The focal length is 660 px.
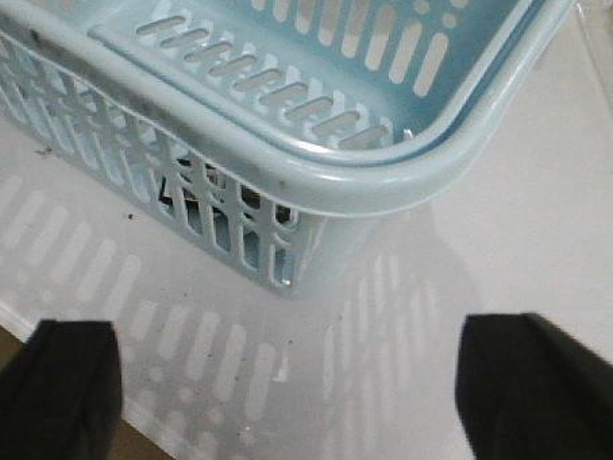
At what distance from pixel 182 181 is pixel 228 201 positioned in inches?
1.32

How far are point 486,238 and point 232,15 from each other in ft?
0.794

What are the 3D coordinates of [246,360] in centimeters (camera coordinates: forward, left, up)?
(37.8, 3.4, -7.3)

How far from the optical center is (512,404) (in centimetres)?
8.9

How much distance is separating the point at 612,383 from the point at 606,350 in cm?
35.1

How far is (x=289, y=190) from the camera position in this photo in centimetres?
22.4

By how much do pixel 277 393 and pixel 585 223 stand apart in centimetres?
23.2

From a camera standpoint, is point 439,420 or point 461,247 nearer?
point 439,420

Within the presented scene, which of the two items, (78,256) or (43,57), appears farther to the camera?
(78,256)

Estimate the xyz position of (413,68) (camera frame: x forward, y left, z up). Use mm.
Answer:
(429, -69, 105)

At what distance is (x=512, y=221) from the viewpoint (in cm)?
44.2

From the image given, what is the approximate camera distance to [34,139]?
1.397 feet

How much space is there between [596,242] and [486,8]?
0.568ft

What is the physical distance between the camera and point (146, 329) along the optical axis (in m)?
0.379

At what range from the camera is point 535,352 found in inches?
3.89

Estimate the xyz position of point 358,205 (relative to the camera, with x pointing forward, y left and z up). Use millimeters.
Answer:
(227, -18, 8)

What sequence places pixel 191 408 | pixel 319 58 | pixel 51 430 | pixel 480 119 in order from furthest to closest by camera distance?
pixel 319 58
pixel 191 408
pixel 480 119
pixel 51 430

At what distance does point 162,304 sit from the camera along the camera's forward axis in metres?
0.387

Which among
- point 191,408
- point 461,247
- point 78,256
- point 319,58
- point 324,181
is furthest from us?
point 319,58

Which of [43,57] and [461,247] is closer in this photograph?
[43,57]

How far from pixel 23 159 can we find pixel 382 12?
0.817 feet

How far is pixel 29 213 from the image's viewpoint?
1.325ft

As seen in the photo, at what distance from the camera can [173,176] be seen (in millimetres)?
332
